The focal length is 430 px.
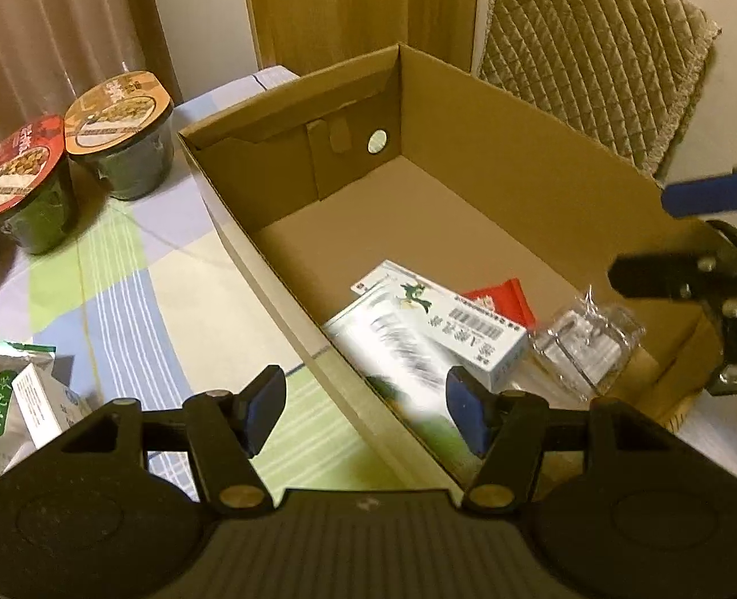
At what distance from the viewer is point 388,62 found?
32.1 cm

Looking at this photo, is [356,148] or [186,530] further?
[356,148]

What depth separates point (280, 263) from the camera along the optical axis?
0.354 m

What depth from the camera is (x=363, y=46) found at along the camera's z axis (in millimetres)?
633

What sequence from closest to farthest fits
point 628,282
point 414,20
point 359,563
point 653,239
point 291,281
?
point 359,563 < point 628,282 < point 653,239 < point 291,281 < point 414,20

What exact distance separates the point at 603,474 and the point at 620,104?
0.673 meters

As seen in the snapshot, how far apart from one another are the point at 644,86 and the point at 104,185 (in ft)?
2.403

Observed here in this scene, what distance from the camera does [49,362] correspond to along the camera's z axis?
279 mm

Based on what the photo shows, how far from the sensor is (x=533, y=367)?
0.276m

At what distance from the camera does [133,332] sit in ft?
1.060

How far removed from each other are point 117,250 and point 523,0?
71.5 centimetres

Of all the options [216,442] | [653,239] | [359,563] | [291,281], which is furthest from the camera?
[291,281]

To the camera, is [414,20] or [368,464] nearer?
[368,464]

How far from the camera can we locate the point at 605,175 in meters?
0.235

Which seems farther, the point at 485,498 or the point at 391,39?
the point at 391,39

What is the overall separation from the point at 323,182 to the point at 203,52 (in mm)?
651

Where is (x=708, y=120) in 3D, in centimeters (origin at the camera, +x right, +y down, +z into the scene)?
(53.8, -27.2, 46.4)

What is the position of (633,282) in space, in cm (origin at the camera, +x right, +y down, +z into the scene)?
(11.3, -0.6, 15.6)

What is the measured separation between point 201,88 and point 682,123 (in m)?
1.028

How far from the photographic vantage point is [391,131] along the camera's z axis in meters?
0.383

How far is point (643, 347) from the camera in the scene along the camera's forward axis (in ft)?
0.889

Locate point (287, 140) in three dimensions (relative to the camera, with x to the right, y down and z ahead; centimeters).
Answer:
(-6.6, -12.6, 32.0)

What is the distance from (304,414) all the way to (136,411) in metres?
0.206
